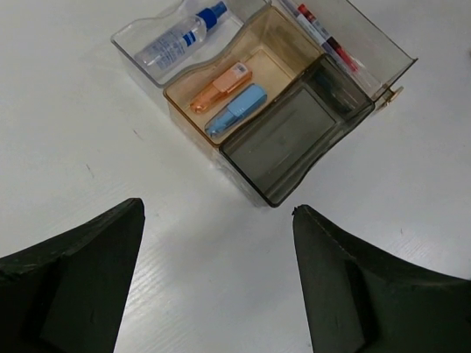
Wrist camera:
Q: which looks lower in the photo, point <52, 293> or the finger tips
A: Point <52, 293>.
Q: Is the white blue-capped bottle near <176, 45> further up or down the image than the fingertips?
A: Up.
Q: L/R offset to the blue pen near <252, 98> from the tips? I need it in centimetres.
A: Right: 3.0 cm.
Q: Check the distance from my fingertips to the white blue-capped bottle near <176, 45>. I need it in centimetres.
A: 28.9 cm.
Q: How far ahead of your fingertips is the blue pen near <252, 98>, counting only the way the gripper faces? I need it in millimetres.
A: 235 mm.
